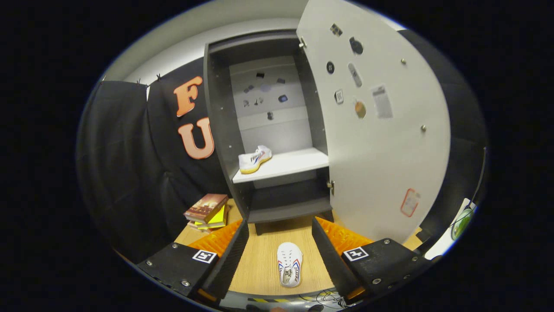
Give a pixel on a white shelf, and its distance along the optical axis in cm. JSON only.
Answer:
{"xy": [294, 165], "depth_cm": 45.9}

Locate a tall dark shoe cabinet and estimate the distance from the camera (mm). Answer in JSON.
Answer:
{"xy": [225, 130], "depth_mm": 467}

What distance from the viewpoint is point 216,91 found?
1.329 ft

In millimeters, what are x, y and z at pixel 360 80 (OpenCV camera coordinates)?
(139, -162, 180)

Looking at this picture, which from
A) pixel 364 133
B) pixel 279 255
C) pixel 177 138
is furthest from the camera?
pixel 177 138

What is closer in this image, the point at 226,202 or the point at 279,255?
the point at 279,255

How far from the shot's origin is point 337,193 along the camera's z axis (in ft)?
1.331

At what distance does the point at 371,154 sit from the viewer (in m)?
0.223

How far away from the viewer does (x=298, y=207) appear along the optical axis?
51.4 cm

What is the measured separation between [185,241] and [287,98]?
0.965m

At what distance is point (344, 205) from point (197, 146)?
0.906 metres

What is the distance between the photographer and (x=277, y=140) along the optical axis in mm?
686

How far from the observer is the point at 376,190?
8.69 inches

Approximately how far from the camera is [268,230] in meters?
0.540

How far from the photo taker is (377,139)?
0.195 meters

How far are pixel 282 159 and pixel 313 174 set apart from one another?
27.0 cm

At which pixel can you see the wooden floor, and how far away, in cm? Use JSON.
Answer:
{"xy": [264, 260], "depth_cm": 38.5}

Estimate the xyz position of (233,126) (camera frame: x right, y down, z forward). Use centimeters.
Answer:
(-20.0, -16.7, 55.2)

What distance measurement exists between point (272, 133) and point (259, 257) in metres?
0.622
